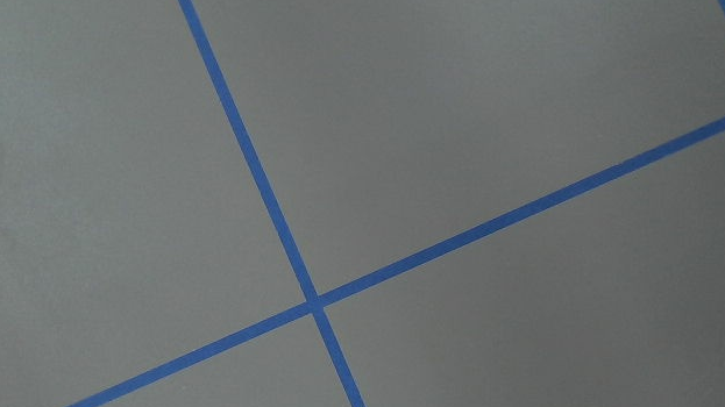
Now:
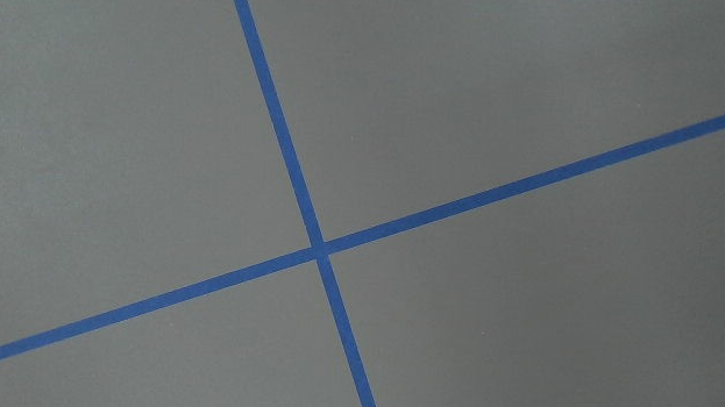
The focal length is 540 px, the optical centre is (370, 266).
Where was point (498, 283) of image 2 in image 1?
[485, 317]
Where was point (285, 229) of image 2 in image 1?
[281, 288]
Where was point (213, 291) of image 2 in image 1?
[219, 352]
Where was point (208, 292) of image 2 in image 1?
[215, 354]
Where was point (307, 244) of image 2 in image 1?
[302, 299]
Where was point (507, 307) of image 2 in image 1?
[497, 339]
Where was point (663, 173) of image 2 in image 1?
[629, 198]
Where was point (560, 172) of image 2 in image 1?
[531, 207]
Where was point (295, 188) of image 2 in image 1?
[286, 249]
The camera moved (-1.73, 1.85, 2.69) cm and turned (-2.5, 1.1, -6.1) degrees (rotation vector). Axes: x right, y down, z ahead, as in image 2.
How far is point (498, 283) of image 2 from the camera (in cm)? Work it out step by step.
Same point in image 1: (485, 317)
Lens distortion: small
Corrected for the turn = (485, 317) rotated by (2.5, -1.1, 6.1) degrees = (469, 304)
Shift in x = 469 − 498 = -29 px
Pixels from centre = 469 − 370 = 99 px
Depth = (focal length × move right − pixels from centre × move ahead) / shift = (540 × (-1.73) − 99 × 2.69) / (-29) = (-934.2 − 266.31) / (-29) = -1200.51 / (-29) = 41.4 cm
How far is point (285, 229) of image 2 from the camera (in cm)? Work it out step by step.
Same point in image 1: (281, 288)
Lens distortion: small
Corrected for the turn = (281, 288) rotated by (2.5, -1.1, 6.1) degrees = (270, 254)
Shift in y = 254 − 229 = 25 px
Pixels from centre = 254 − 266 = -12 px
Depth = (focal length × move down − pixels from centre × move ahead) / shift = (540 × 1.85 − (-12) × 2.69) / 25 = (999 − (-32.28)) / 25 = 1031.28 / 25 = 41.3 cm
